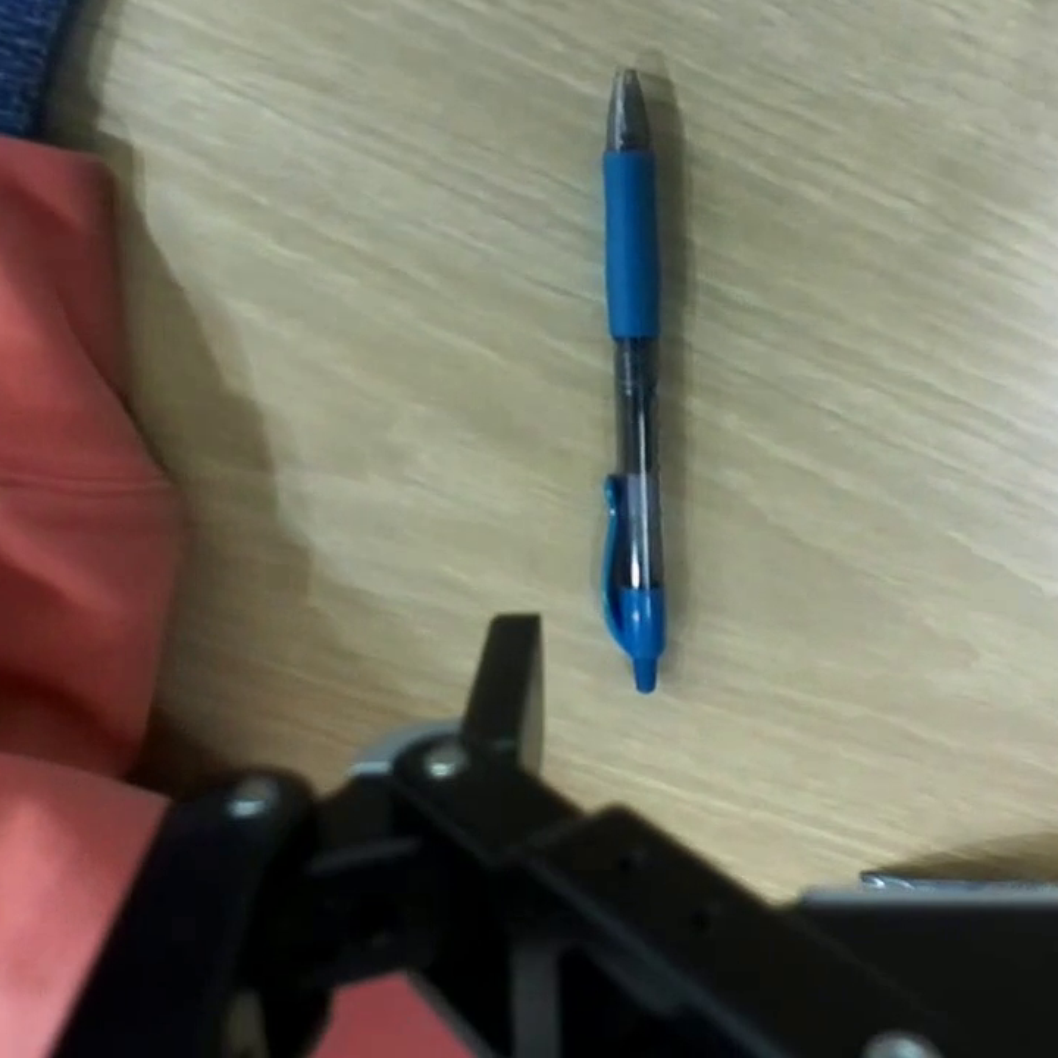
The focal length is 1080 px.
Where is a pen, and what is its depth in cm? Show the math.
Location: (635, 516)
Edge pixels: (623, 69), (635, 685)
Span in pixels = sqrt((635 - 623)^2 + (685 - 69)^2) = 616 px
Physical span: about 14.0 cm
Depth = focal length * physical span / span in pixels = 1080 * 14.0 / 616 = 24.5 cm
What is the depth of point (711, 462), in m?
0.253
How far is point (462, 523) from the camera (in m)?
0.261
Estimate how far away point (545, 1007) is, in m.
0.098
